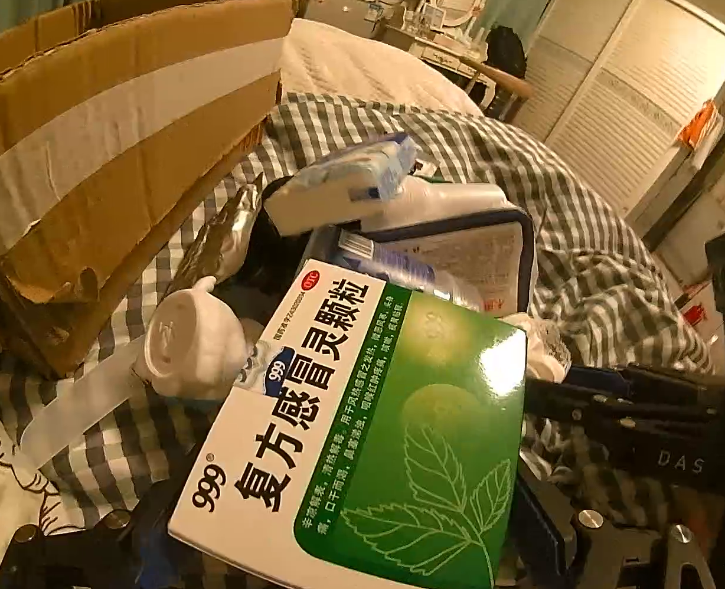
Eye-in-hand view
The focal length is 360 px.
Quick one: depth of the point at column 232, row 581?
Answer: Looks like 10.2 cm.
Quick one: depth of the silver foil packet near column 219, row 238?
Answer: Looks like 17.0 cm.
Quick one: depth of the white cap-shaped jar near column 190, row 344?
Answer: Looks like 12.1 cm.
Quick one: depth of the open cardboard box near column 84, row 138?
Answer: Looks like 8.9 cm.
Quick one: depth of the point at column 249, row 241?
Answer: Looks like 16.7 cm.
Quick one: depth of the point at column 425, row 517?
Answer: Looks like 6.8 cm.
